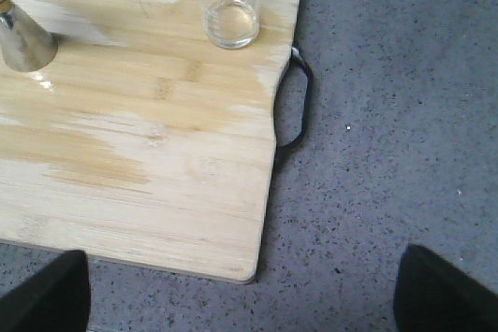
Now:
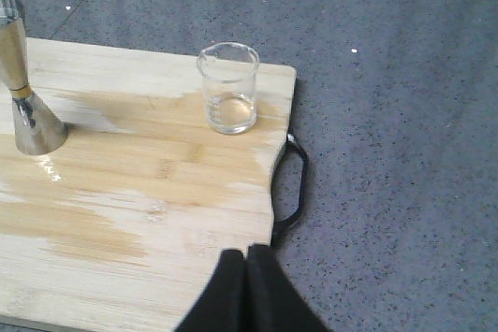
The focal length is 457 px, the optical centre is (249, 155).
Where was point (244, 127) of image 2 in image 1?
[246, 41]
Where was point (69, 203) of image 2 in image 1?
[67, 126]
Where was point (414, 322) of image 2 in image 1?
[408, 245]
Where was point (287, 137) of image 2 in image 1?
[292, 51]
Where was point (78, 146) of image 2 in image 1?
[69, 61]
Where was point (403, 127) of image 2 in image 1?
[416, 37]
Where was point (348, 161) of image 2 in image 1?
[355, 77]
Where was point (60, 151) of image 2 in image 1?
[50, 66]
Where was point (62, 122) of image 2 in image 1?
[49, 34]
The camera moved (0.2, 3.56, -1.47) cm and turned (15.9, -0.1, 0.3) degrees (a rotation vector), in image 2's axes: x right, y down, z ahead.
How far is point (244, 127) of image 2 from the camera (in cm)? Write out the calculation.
Match in image 1: (246, 41)
Lens distortion: small
Without the rotation = (246, 41) rotated by (-15.9, 0.1, -0.3) degrees = (247, 170)
Disparity in y = 170 - 127 = 43 px
Pixels from centre = 170 - 155 = 15 px
Depth = (focal length * move down - pixels from centre * move ahead) / disparity = (457 * 3.56 - 15 * (-1.47)) / 43 = (1626.92 - (-22.05)) / 43 = 1648.97 / 43 = 38.3 cm
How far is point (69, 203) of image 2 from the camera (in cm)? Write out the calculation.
Match in image 1: (67, 126)
Lens distortion: small
Without the rotation = (67, 126) rotated by (-15.9, 0.1, -0.3) degrees = (64, 255)
Disparity in y = 255 - 203 = 52 px
Pixels from centre = 255 - 155 = 100 px
Depth = (focal length * move down - pixels from centre * move ahead) / disparity = (457 * 3.56 - 100 * (-1.47)) / 52 = (1626.92 - (-147)) / 52 = 1773.92 / 52 = 34.1 cm
